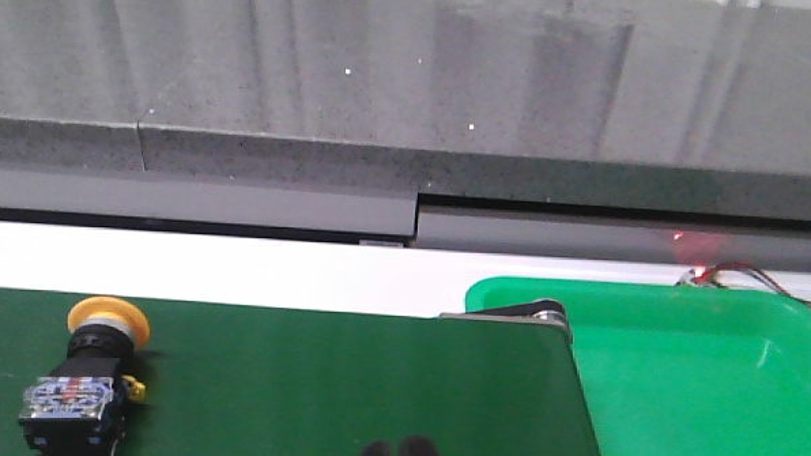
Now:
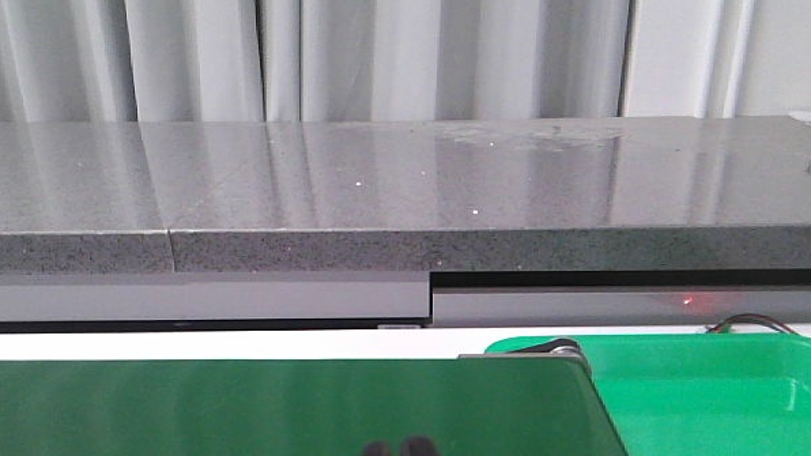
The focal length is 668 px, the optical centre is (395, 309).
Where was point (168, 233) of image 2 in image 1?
[136, 128]
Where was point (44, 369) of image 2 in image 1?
[7, 298]
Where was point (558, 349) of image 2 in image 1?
[542, 313]
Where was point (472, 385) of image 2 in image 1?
[453, 353]
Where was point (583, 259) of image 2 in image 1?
[578, 191]
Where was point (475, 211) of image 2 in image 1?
[471, 125]
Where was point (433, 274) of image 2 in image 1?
[421, 195]
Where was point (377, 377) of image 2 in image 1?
[357, 335]
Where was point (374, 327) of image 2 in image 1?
[356, 242]
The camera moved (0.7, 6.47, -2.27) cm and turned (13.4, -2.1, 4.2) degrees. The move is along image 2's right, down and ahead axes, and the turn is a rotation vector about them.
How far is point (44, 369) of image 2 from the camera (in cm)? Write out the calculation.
Same point in image 1: (7, 298)
Lens distortion: small
Without the rotation = (7, 298) rotated by (-13.4, 2.1, -4.2) degrees = (35, 483)
Disparity in y = 483 - 369 = 114 px
Pixels from centre = 483 - 309 = 174 px
Depth = (focal length * move down - pixels from centre * move ahead) / disparity = (668 * 6.47 - 174 * (-2.27)) / 114 = (4321.96 - (-394.98)) / 114 = 4716.94 / 114 = 41.4 cm
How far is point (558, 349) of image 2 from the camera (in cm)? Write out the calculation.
Same point in image 1: (542, 313)
Lens distortion: small
Without the rotation = (542, 313) rotated by (-13.4, 2.1, -4.2) degrees = (578, 461)
Disparity in y = 461 - 349 = 112 px
Pixels from centre = 461 - 309 = 152 px
Depth = (focal length * move down - pixels from centre * move ahead) / disparity = (668 * 6.47 - 152 * (-2.27)) / 112 = (4321.96 - (-345.04)) / 112 = 4667 / 112 = 41.7 cm
